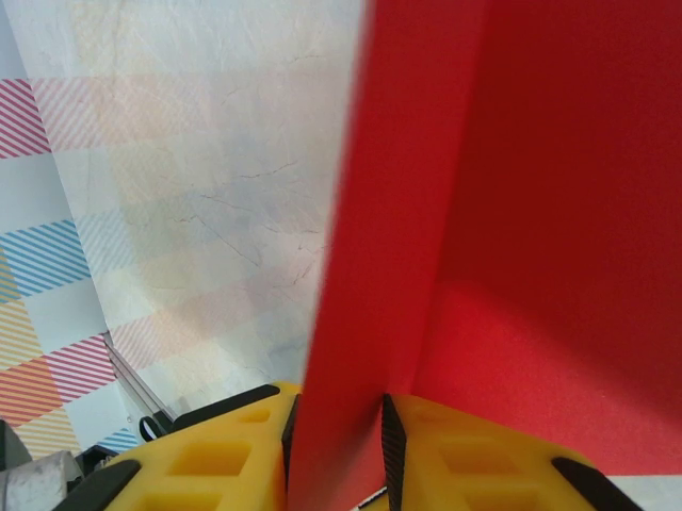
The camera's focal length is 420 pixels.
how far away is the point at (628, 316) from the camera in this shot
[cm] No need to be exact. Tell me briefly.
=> Around 8 cm.
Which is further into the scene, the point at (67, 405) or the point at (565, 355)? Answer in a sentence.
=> The point at (67, 405) is further.
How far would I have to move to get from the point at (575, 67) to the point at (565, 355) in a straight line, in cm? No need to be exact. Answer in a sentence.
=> I get 6 cm.
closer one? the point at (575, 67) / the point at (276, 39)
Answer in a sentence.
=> The point at (575, 67) is the nearer one.
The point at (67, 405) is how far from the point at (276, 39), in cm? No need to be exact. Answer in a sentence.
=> It comes to 65 cm.
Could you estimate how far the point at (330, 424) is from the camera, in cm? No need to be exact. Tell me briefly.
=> Somewhere near 8 cm.
